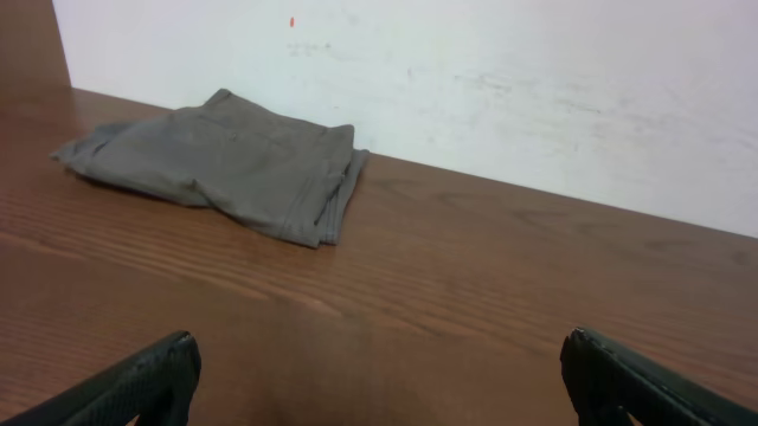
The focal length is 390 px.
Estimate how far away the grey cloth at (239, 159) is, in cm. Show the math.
Actual size ≈ 27.3 cm
Endpoints: (114, 124), (351, 192)
Apparent size = √((351 - 114)² + (192 - 124)²) = 247 px
Distance = focal length × actual size / apparent size = 390 × 27.3 / 247 = 43.1 cm
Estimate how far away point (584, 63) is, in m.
0.508
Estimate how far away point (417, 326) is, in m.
0.326
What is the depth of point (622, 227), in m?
0.563
